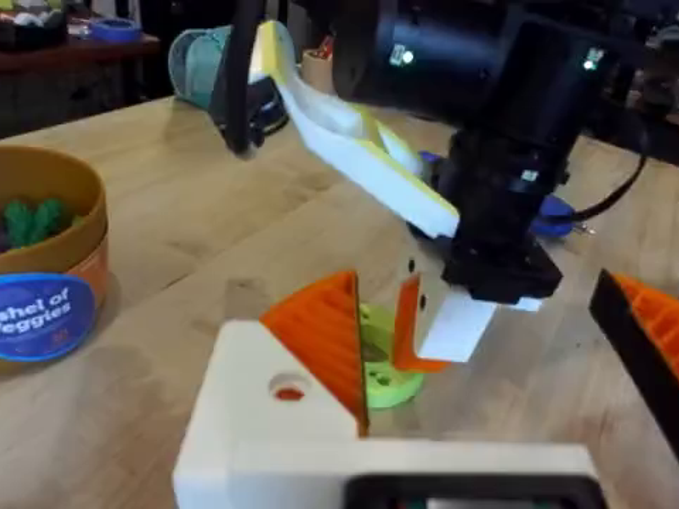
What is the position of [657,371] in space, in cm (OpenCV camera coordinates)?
(8.1, 3.0, 12.8)

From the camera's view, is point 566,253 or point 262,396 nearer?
point 262,396

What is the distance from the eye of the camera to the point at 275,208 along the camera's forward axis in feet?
1.771

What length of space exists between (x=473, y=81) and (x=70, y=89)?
2796 mm

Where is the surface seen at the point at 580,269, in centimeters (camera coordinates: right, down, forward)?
(25.3, 1.6, 53.1)

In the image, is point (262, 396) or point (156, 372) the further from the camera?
point (156, 372)

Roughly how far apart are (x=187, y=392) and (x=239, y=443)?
0.874 ft

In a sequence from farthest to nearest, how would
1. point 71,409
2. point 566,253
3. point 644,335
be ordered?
1. point 566,253
2. point 71,409
3. point 644,335

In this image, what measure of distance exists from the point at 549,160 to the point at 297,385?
0.636ft

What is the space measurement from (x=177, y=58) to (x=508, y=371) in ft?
1.970

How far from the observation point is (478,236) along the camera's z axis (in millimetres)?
269

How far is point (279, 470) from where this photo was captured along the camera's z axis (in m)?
0.085

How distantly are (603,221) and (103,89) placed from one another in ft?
8.185

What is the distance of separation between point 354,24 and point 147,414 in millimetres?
254

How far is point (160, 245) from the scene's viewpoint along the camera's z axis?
462 mm

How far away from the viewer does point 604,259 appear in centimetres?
55.6

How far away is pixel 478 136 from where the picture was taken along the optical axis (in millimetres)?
254

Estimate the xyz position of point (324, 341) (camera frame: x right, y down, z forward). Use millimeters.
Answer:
(-4, 21, 127)

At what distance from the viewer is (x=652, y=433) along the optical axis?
0.362 metres

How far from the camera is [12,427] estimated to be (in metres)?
0.303

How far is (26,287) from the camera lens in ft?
0.952

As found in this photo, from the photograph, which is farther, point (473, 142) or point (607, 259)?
point (607, 259)

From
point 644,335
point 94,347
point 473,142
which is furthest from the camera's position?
point 94,347
